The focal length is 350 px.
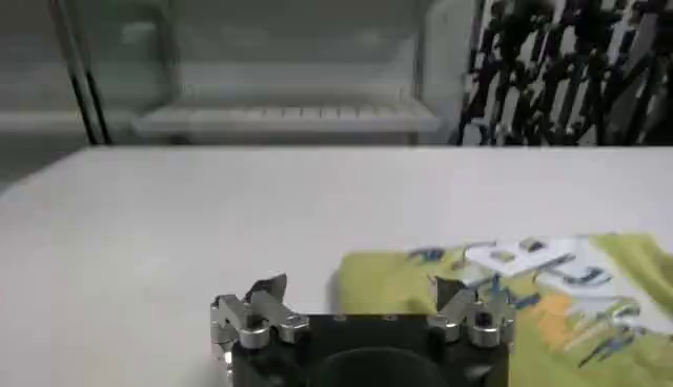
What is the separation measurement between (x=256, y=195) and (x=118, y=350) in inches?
9.15

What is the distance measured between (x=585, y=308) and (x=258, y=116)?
93.0cm

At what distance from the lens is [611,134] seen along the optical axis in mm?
1314

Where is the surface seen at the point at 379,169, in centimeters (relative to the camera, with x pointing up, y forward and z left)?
(4.1, 50.4, -6.0)

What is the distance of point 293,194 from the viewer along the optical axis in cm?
43.1

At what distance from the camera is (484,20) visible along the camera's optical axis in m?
1.231

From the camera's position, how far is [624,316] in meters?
0.248

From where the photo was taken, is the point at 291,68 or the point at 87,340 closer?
the point at 87,340

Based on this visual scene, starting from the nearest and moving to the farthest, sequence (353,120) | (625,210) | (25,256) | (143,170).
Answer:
(25,256), (625,210), (143,170), (353,120)

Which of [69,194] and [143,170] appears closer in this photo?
[69,194]

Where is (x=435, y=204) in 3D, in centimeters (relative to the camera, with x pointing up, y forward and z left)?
(-0.8, 40.9, -11.6)

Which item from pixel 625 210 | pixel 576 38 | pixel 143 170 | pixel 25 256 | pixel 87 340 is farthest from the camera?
pixel 576 38

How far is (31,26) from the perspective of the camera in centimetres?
100.0

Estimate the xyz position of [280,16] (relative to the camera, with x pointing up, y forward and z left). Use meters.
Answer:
(0.631, 1.200, 0.199)

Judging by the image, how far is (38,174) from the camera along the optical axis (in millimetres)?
477

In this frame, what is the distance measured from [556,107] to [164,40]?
1.378 metres

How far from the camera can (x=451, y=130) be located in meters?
0.961

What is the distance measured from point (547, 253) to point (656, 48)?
1.313 meters

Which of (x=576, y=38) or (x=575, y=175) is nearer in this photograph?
(x=575, y=175)

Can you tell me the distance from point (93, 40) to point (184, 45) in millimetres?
419

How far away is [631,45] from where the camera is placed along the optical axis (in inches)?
49.59

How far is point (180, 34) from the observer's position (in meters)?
1.206

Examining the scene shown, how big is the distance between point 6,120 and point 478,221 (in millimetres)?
1203
